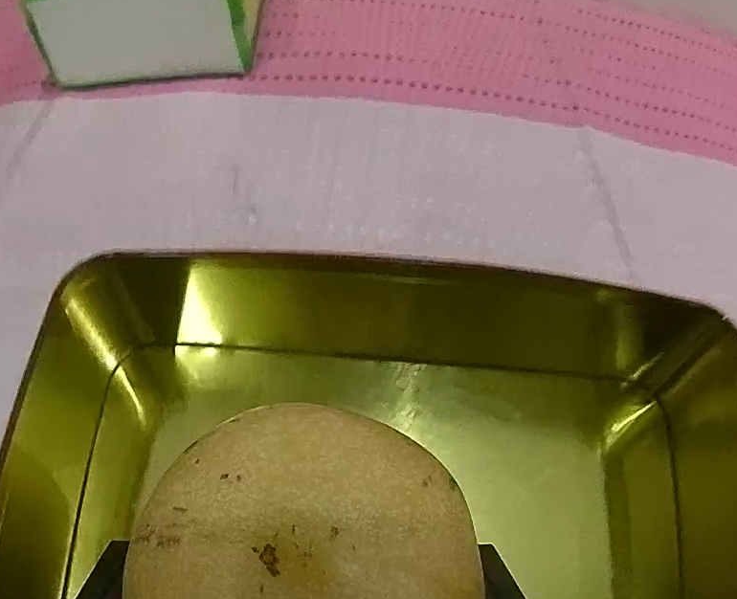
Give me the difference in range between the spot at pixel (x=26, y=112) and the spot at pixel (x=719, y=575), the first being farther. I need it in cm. With the spot at pixel (x=719, y=575) set to zero depth, the spot at pixel (x=26, y=112) sits at 11.6 centimetres.
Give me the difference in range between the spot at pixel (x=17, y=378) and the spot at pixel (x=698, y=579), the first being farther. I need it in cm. With the spot at pixel (x=698, y=579) set to zero depth, the spot at pixel (x=17, y=378) sits at 3.2 centimetres.
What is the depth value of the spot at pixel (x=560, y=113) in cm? The distance from the camera to the spot at pixel (x=560, y=113) is 24.2 centimetres.
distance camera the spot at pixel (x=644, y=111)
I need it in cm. The camera is separated from the spot at pixel (x=644, y=111) by 25.2 centimetres.
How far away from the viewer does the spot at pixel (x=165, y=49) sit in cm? The z-distance from the camera to the spot at pixel (x=165, y=49) is 22.9 centimetres.
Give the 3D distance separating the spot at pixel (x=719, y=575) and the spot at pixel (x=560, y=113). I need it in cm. The distance of the spot at pixel (x=719, y=575) from the spot at pixel (x=560, y=113) is about 19.3 centimetres.
